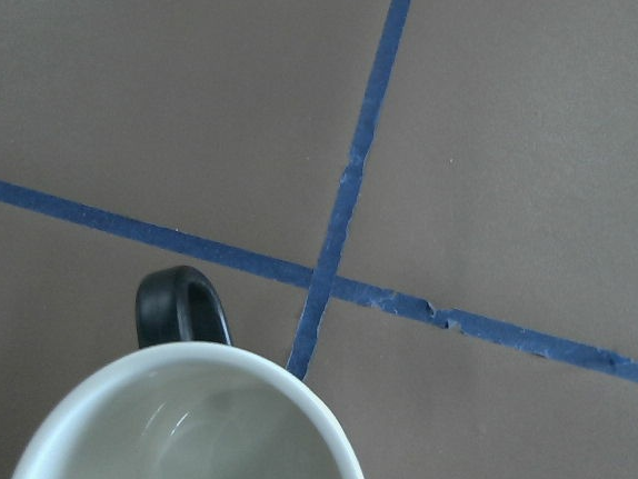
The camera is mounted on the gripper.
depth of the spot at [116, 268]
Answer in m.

0.259

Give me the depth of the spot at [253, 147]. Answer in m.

0.270

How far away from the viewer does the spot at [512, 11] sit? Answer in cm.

28.2

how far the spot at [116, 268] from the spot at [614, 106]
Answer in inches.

10.1

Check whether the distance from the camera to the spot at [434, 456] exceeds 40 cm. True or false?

false

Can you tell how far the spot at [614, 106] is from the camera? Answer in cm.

26.2

